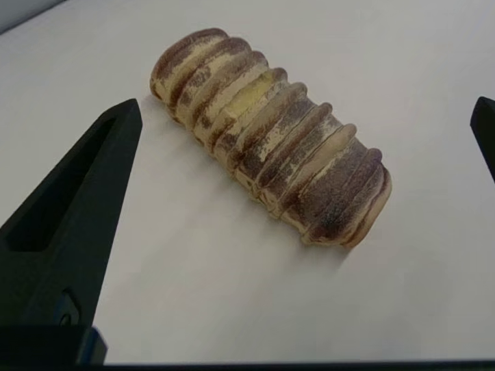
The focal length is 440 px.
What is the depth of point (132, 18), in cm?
30.4
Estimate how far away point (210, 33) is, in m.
0.26
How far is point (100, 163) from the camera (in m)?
0.09
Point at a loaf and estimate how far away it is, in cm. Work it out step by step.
Location: (295, 156)
Opposite edges: (169, 47), (373, 222)
Apparent size = √((373 - 169)² + (222 - 47)²) = 269 px
True size ≈ 15.0 cm
Distance = focal length · true size / apparent size = 440 · 15.0 / 269 = 24.5 cm
